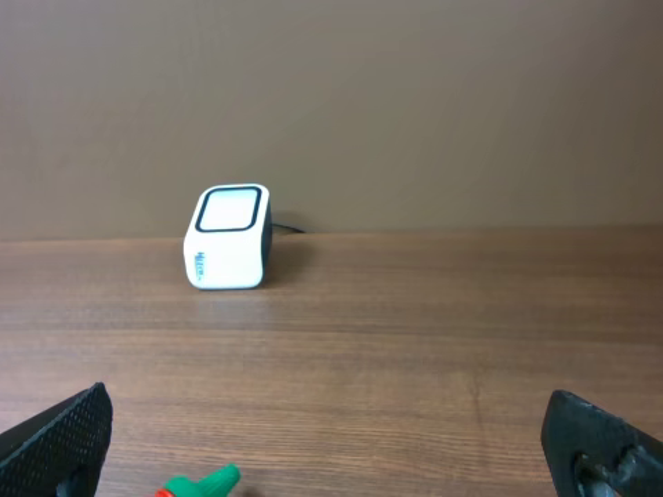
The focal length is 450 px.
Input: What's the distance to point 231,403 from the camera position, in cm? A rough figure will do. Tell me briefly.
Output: Looking through the camera, point 231,403 is about 35 centimetres away.
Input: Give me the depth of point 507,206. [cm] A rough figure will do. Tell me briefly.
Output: Seen from the camera, point 507,206 lies at a depth of 60 centimetres.
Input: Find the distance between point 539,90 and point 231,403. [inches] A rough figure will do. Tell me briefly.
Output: Taking depth into account, point 539,90 and point 231,403 are 19 inches apart.
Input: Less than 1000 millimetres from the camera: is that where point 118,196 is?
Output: Yes
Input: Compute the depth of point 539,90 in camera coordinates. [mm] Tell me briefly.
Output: The distance from the camera to point 539,90 is 534 millimetres.
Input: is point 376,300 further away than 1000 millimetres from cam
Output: No
